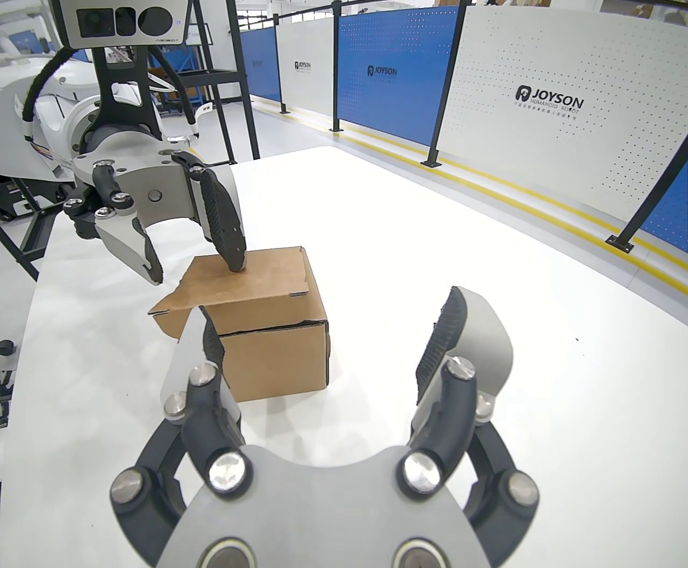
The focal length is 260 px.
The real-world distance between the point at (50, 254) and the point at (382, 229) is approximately 467 millimeters.
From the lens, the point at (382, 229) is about 369 millimeters away.
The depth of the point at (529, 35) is 1356 millimeters.
